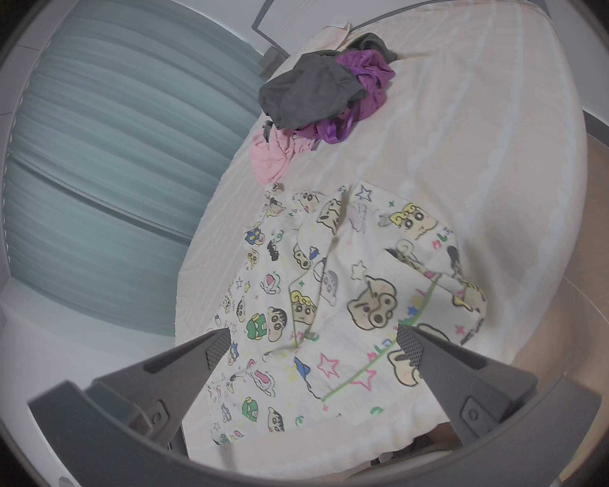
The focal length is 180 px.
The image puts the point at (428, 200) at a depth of 15.6 centimeters.
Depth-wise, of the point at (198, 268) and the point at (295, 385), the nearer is the point at (295, 385).
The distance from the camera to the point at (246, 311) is 33.2 centimeters.
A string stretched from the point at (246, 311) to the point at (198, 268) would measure 62.1 centimeters.
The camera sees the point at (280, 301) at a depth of 26.4 centimeters.
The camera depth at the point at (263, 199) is 44.9 centimeters.
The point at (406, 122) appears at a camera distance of 19.9 centimeters.
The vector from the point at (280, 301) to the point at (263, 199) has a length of 28.4 centimeters.
